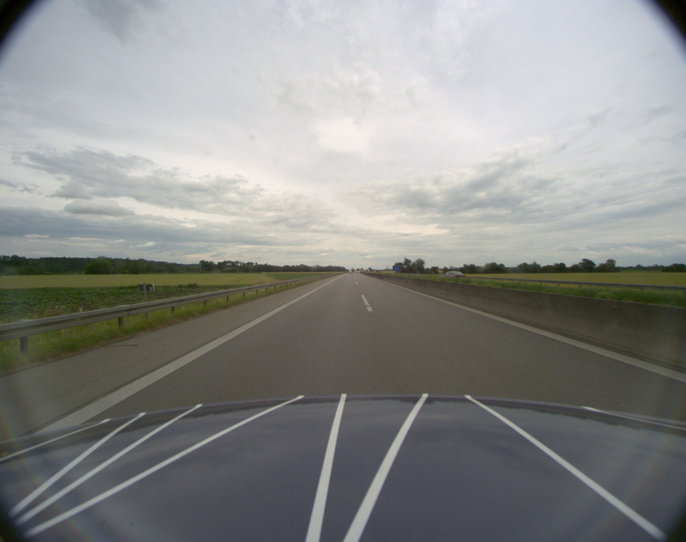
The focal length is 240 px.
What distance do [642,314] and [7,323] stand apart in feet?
100.0

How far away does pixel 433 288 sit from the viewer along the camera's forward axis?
1414 cm

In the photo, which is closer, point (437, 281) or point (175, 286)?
point (437, 281)

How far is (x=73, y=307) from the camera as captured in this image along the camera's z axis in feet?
75.1

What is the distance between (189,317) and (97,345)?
318 centimetres

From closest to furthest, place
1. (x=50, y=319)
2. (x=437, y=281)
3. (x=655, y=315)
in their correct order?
(x=655, y=315)
(x=437, y=281)
(x=50, y=319)

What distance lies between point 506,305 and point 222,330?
343 inches

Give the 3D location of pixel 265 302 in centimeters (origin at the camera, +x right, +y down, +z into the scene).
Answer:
(-437, 162, 1329)

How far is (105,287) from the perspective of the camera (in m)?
48.9

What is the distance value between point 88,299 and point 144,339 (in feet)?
124

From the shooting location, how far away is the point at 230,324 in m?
7.90

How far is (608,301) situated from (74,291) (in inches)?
2620

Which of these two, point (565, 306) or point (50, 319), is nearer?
point (565, 306)

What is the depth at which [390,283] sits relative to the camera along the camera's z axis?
87.4ft

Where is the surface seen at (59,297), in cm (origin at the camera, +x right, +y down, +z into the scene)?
(-3885, 326, 3283)

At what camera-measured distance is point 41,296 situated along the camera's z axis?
118 feet

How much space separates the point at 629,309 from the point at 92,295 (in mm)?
54566

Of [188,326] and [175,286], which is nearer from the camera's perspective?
[188,326]

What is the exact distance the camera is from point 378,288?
2119 cm

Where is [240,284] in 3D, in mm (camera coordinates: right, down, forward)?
(-23139, 2338, 53492)

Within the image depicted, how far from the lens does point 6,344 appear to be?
426 cm

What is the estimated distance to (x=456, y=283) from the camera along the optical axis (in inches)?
506

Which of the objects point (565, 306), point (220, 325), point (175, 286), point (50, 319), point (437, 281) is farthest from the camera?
point (175, 286)
